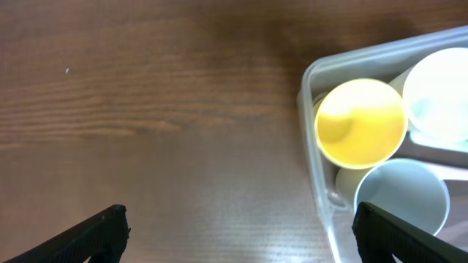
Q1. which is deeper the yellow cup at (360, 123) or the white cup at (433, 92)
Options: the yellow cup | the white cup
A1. the yellow cup

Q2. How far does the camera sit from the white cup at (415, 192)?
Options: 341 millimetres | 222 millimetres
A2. 222 millimetres

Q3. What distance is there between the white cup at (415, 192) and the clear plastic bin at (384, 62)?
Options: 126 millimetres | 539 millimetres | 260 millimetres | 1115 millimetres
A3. 126 millimetres

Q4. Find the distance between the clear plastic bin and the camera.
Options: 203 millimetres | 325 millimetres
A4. 203 millimetres

